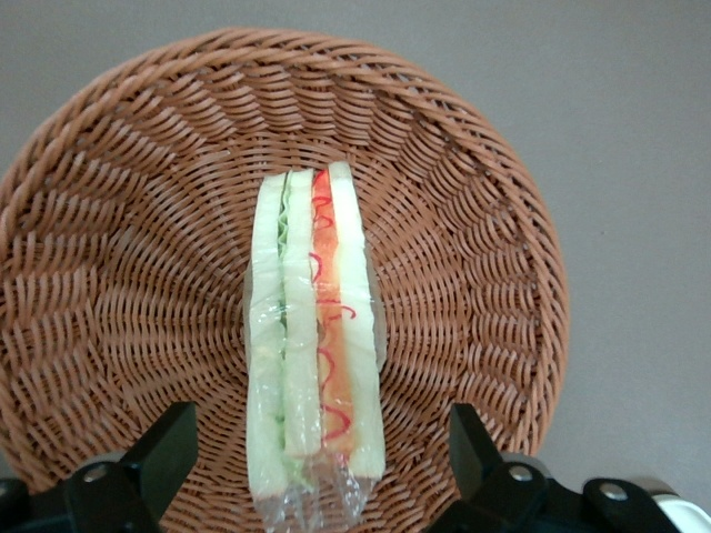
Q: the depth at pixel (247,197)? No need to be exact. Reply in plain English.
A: Pixel (247,197) sits 10in from the camera.
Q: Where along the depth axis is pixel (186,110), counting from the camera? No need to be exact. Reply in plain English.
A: Seen from the camera, pixel (186,110) lies at a depth of 8in.
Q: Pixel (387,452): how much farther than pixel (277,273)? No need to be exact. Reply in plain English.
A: The range offset of pixel (387,452) beyond pixel (277,273) is 4in.
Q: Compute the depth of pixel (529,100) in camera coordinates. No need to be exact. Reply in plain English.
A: In camera coordinates, pixel (529,100) has a depth of 10in.
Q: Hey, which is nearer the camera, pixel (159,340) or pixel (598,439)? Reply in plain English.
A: Depth-wise, of pixel (159,340) and pixel (598,439), the nearer is pixel (159,340).
